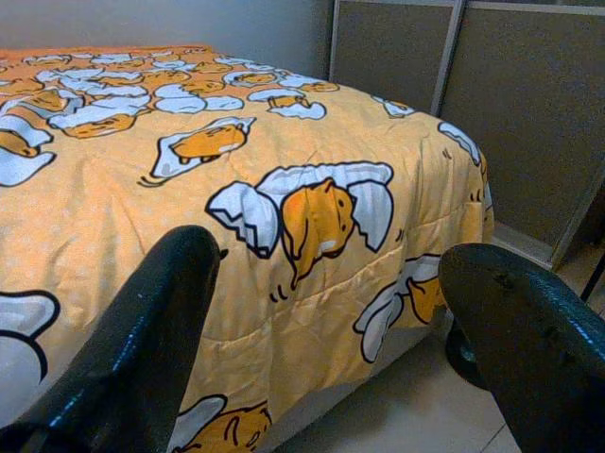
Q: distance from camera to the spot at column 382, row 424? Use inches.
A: Depth: 34.2 in.
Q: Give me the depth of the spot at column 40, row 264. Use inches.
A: Approximately 15.8 in.
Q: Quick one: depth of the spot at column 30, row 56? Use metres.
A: Estimated at 1.221 m.
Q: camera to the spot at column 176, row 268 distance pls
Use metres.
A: I'd estimate 0.076 m.
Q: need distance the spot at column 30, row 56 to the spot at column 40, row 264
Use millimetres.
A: That's roughly 1169 mm.
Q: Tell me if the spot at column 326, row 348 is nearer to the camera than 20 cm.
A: nope
